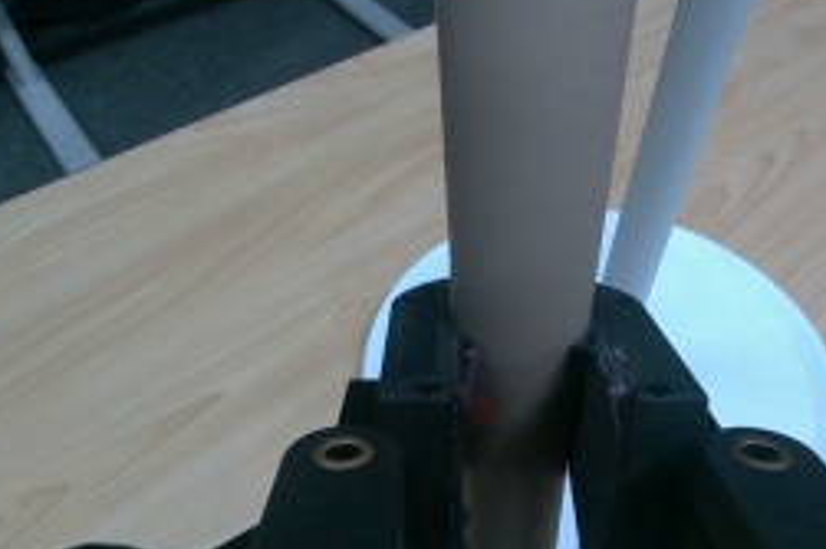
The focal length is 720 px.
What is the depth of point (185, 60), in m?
1.520
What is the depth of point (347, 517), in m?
0.063
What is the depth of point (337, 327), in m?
0.346
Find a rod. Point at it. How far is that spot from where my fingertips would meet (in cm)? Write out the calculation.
Where the fingertips would meet: pixel (505, 366), depth ≈ 11.4 cm
Rod: pixel (682, 106), depth ≈ 21.6 cm
Forward = object depth − fingertip depth = 21.6 − 11.4 = 10.2 cm
Right of the fingertips ≈ 6.3 cm
Down from the fingertips ≈ -7.2 cm
Straight-line distance = √(forward² + right² + down²) = √(10.2² + 6.3² + (-7.2)²) = 14.0 cm
